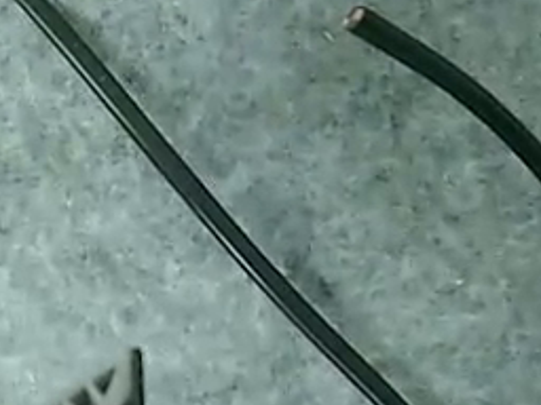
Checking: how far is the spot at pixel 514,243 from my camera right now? The depth is 19.8 cm.
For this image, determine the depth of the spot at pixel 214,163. I'd estimate 19.6 cm.
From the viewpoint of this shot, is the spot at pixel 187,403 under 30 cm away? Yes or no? yes
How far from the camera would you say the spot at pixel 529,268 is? About 19.8 cm from the camera.
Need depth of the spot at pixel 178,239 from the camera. About 19.8 cm.
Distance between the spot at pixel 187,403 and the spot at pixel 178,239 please Straight line: 3.6 cm.
